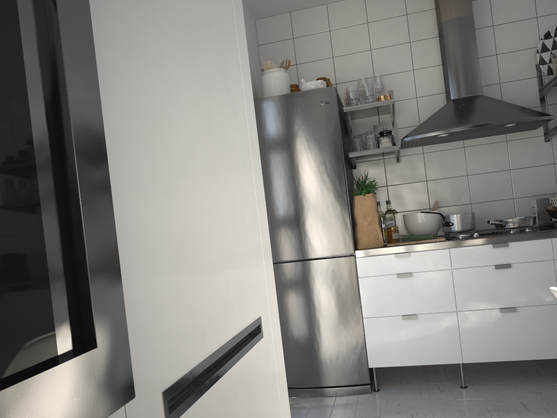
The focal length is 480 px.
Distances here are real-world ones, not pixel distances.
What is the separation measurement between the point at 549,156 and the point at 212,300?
3089 millimetres

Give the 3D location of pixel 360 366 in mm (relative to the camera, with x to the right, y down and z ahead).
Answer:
(478, 801, 2797)

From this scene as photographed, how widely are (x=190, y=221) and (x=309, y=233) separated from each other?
2.14m

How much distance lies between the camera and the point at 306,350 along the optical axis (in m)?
2.85

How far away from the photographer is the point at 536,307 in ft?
8.49

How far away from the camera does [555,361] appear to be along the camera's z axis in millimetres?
2983

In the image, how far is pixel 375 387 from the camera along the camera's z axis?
2.83m

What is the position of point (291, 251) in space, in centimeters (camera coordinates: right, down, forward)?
(8, 14, 286)

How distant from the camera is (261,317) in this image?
102 cm

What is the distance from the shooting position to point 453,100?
10.1 ft

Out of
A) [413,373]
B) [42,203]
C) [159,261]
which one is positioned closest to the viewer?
[42,203]

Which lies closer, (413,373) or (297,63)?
(413,373)

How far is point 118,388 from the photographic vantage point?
1.54 ft

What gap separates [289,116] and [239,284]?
208 centimetres

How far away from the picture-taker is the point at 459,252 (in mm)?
2668

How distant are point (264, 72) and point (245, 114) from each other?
2077 millimetres

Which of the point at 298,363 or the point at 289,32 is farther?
the point at 289,32

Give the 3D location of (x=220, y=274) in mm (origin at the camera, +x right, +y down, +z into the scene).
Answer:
(-98, 78, 814)

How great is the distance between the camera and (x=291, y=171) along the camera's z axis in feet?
9.33

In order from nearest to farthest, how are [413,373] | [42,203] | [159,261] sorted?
[42,203], [159,261], [413,373]

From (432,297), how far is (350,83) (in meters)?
1.63

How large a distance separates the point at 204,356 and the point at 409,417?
2.01 meters

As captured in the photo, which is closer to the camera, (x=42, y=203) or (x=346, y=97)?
(x=42, y=203)
